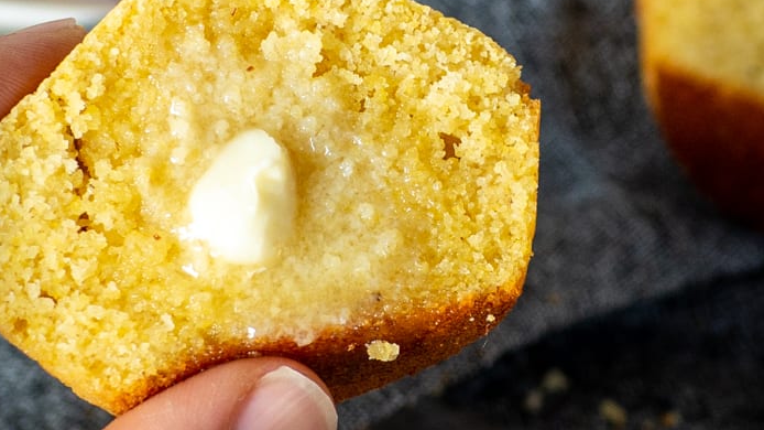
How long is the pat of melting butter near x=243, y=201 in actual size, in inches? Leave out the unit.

0.7

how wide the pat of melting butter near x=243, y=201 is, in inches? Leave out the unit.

0.4

